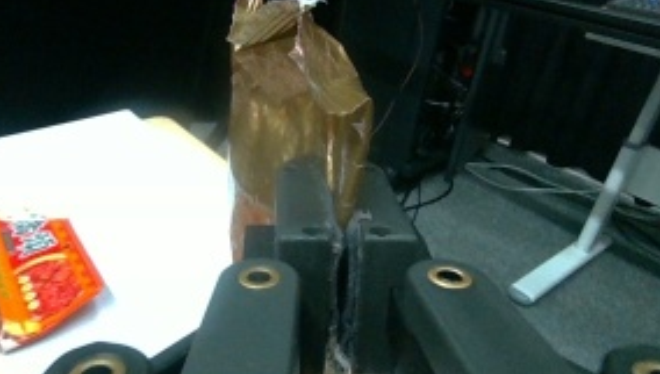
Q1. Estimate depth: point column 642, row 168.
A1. 1.49 m.

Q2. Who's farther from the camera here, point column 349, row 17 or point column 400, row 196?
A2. Point column 400, row 196.

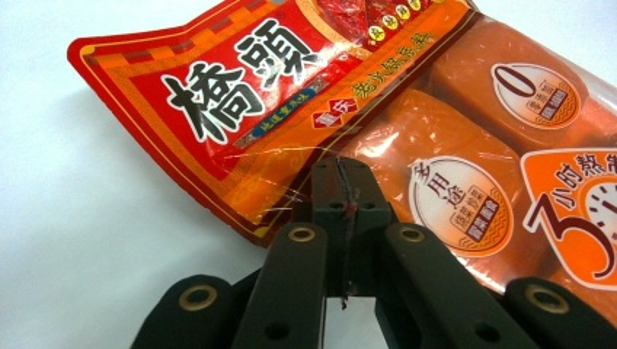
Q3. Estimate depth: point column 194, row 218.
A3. 0.11 m.

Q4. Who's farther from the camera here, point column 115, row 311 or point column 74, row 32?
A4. Point column 74, row 32.

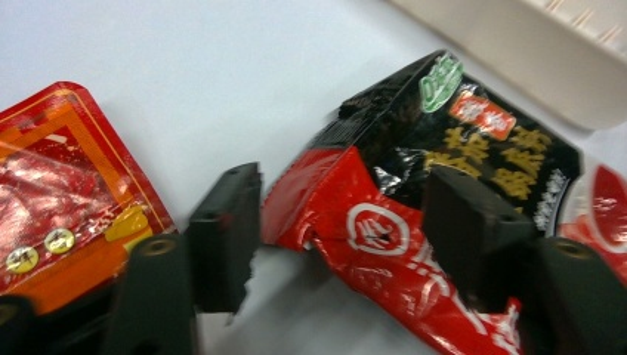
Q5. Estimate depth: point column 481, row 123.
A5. 0.17 m.

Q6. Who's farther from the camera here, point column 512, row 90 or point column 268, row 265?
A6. Point column 512, row 90.

